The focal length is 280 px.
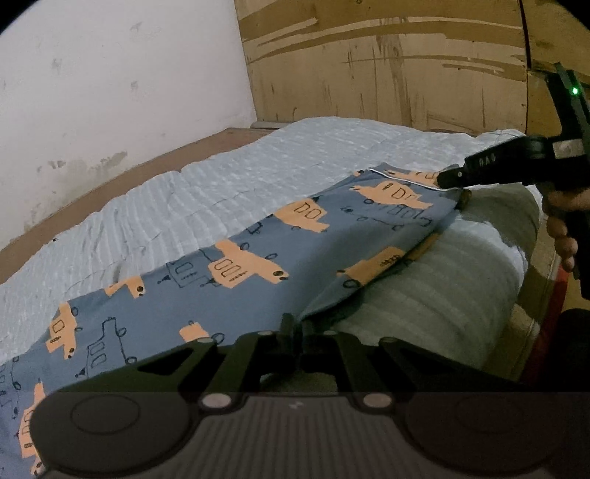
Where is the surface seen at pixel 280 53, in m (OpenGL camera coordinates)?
(-0.076, 0.908, -0.985)

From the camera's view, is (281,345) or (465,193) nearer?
(281,345)

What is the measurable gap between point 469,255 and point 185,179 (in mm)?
483

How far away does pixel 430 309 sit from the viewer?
0.153 metres

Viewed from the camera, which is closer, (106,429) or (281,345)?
(106,429)

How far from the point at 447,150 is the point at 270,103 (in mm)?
1116

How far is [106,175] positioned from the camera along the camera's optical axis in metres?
1.075

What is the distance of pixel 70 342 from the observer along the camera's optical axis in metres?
0.178

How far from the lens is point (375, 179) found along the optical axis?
320mm

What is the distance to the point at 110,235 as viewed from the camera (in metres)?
0.379

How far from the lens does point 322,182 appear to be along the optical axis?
0.380m

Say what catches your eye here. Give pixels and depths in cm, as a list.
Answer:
- white scuffed wall (111, 92): 90.6 cm
- pale blue quilt (229, 177): 45.3 cm
- cardboard panel (387, 63): 65.1 cm

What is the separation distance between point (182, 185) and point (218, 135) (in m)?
0.930

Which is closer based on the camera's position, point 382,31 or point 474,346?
point 474,346

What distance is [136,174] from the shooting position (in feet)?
3.243

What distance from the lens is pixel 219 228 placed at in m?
0.321

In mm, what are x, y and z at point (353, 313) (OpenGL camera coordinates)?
(34, -35, -164)

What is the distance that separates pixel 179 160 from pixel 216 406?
3.637 ft
